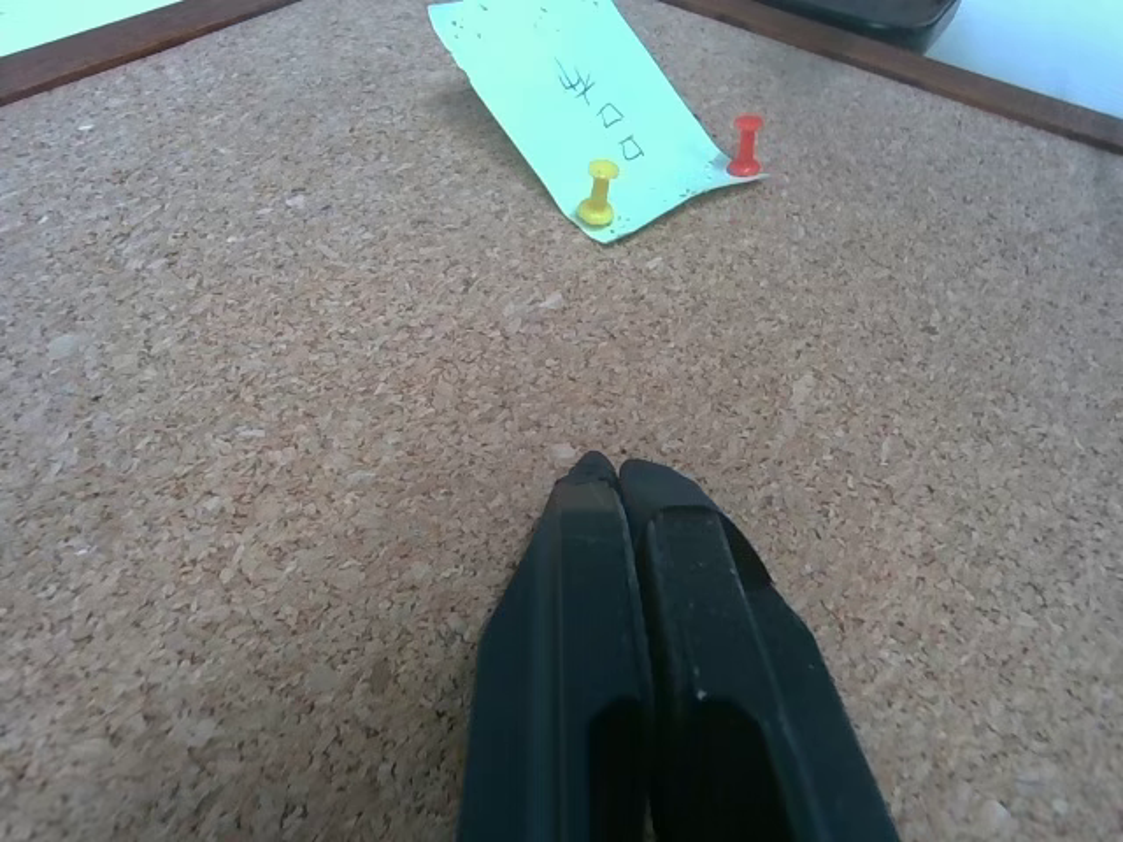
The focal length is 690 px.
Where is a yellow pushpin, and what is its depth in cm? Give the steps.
Pixel: (593, 211)
Endpoints: (594, 225), (602, 159)
Span in pixels = √((602 − 594)² + (225 − 159)²) = 66 px
Actual span ≈ 1.3 cm
Distance = focal length × actual span / span in pixels = 690 × 1.3 / 66 = 13.6 cm
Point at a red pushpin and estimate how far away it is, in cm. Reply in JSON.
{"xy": [743, 165], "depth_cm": 16.5}
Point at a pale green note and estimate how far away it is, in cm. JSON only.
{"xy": [558, 69], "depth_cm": 16.3}
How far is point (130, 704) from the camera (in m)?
0.082
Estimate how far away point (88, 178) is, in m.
0.146
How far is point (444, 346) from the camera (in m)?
0.123
